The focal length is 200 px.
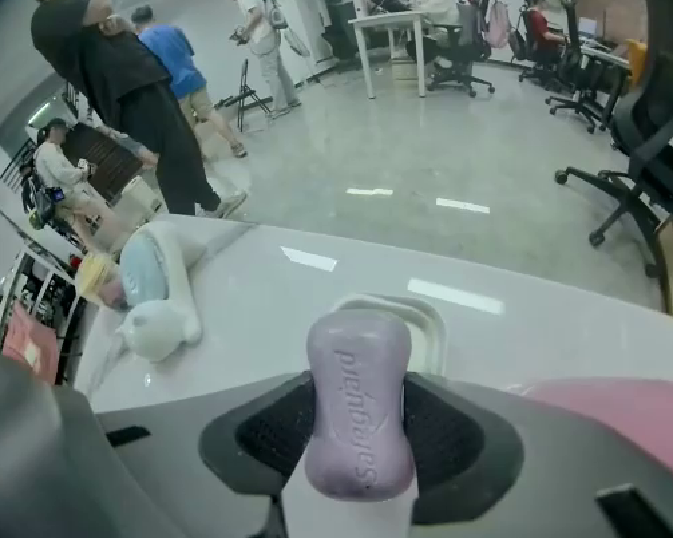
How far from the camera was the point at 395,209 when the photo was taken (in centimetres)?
74.8

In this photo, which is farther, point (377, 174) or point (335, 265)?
point (377, 174)

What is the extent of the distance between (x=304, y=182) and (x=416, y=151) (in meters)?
0.644

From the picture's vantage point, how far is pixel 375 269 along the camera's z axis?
13.3 centimetres

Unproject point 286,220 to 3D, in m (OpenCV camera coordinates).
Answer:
(-0.244, -0.240, 0.977)

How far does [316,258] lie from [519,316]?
144 millimetres

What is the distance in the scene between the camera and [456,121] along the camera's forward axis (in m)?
1.002

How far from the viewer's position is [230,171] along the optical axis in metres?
1.863

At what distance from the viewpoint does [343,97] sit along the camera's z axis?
217.9 centimetres

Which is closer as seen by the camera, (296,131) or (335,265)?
(335,265)

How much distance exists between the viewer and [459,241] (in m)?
0.572

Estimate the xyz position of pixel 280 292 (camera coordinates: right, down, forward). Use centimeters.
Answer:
(-4.2, 1.7, 14.9)

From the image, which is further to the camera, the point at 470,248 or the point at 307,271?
the point at 470,248

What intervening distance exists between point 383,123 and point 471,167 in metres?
0.851

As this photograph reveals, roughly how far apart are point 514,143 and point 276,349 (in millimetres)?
1343

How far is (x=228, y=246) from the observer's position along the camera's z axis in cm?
21.6

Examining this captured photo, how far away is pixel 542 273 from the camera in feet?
1.341
